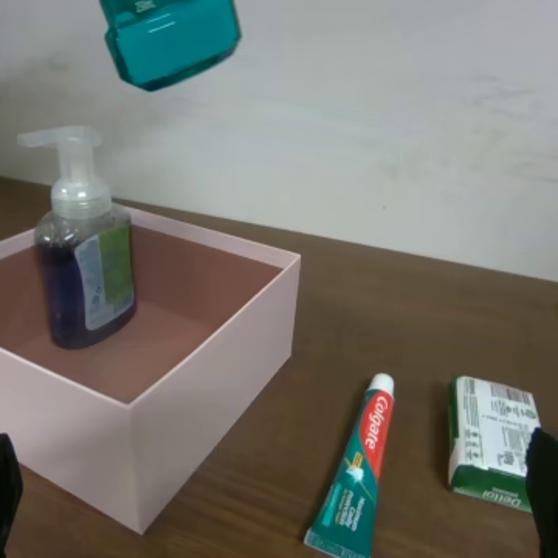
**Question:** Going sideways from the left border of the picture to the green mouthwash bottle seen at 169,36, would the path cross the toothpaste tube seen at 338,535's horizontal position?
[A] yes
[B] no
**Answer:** [B]

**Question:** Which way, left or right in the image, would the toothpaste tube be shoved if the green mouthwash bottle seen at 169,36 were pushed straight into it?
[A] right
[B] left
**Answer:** [A]

